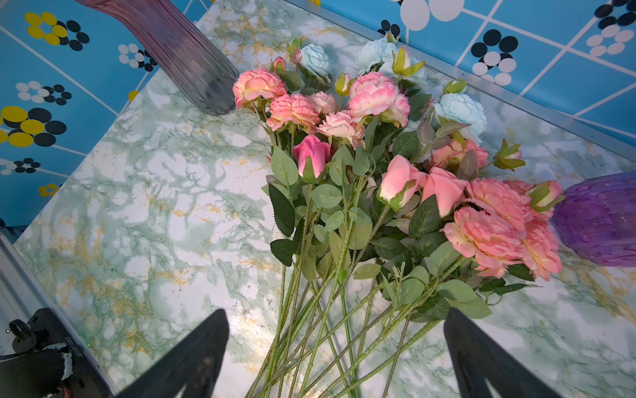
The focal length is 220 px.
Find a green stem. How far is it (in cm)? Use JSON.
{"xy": [402, 336], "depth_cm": 29.0}
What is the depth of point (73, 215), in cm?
41.7
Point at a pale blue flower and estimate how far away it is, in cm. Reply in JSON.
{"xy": [455, 106], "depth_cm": 26.6}
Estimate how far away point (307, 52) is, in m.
0.37
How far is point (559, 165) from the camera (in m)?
0.34
